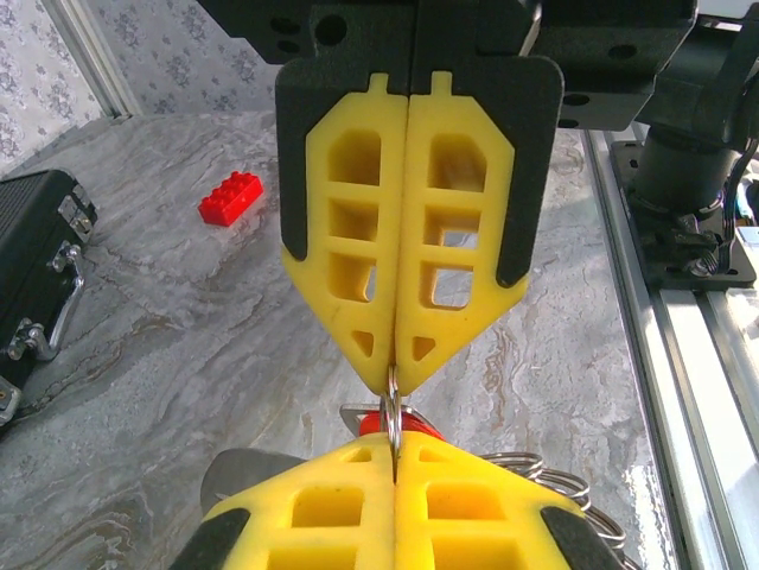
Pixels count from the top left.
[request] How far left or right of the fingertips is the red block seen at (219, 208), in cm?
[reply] Left by 16.5 centimeters.
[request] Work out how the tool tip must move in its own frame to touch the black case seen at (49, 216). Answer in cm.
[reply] Left by 29.6 centimeters, down by 4.6 centimeters, forward by 31.3 centimeters.
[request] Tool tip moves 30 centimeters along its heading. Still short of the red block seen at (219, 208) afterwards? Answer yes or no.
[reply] Yes.
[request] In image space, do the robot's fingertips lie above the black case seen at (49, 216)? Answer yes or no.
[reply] No.
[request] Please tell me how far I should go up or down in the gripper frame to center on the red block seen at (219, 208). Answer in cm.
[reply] Down by 5.4 centimeters.
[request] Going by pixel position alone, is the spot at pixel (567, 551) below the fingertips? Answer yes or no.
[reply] Yes.
